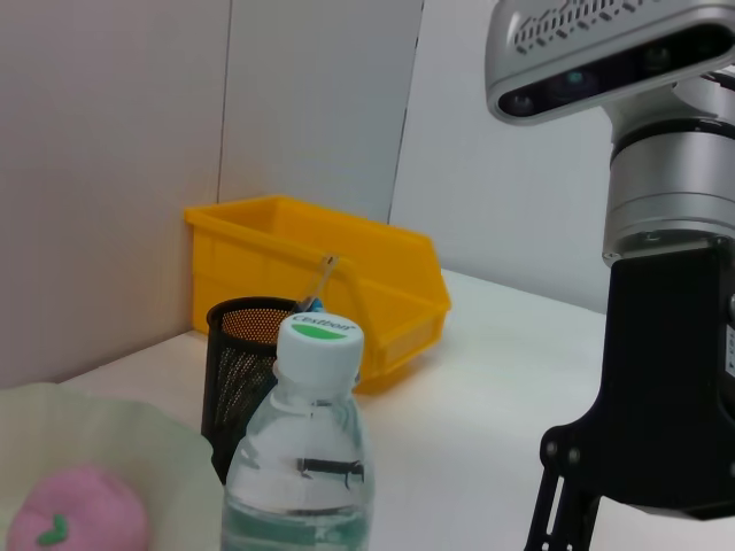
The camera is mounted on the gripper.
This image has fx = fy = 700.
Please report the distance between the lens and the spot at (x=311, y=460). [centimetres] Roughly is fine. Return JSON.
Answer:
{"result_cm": 26}
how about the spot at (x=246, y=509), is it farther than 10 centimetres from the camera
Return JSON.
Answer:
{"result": true}
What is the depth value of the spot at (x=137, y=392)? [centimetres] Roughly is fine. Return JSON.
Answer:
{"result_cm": 55}
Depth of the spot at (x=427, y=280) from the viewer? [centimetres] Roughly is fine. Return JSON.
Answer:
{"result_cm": 67}
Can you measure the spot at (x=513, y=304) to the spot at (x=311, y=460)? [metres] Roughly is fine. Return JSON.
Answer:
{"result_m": 0.67}
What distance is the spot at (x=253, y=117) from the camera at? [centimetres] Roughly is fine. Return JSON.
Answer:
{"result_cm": 69}
